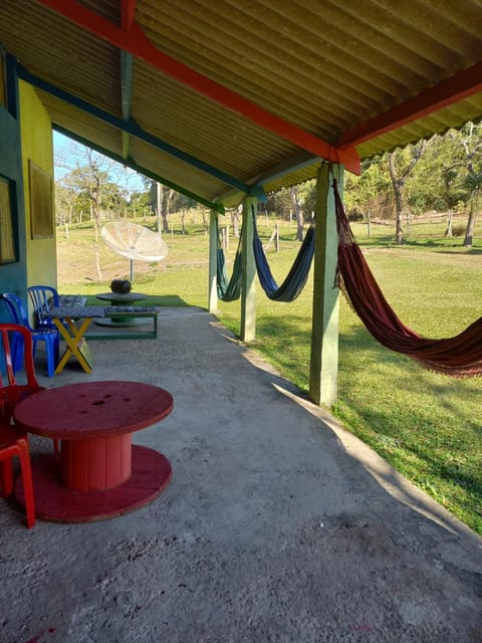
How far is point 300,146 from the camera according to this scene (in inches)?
135

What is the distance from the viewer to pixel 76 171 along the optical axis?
15.5 meters

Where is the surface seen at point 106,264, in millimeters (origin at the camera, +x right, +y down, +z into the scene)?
(-5088, -2153, 18672)

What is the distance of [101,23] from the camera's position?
9.49 ft

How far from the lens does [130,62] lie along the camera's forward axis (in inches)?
147

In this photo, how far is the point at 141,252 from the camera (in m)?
9.38

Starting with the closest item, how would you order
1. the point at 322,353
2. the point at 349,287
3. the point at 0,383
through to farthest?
1. the point at 0,383
2. the point at 349,287
3. the point at 322,353

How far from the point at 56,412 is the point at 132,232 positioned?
754 cm

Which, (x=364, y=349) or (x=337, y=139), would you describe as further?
(x=364, y=349)

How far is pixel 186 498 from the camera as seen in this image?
8.24 ft

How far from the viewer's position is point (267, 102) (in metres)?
3.33

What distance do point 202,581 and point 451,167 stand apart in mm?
23459

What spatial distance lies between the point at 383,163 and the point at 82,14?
23347mm

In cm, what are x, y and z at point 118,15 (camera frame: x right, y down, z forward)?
(-76, -191, 308)

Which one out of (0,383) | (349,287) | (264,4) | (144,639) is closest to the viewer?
(144,639)

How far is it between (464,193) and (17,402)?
21412 millimetres

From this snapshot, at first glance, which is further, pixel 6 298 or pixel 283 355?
pixel 283 355

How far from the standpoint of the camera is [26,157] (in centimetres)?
587

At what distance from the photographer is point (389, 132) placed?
9.88ft

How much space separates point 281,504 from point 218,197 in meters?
6.56

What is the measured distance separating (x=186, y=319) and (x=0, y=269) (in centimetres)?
411

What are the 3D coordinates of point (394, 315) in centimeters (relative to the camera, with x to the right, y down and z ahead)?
(93, -3, 298)

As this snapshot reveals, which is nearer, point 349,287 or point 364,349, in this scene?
point 349,287
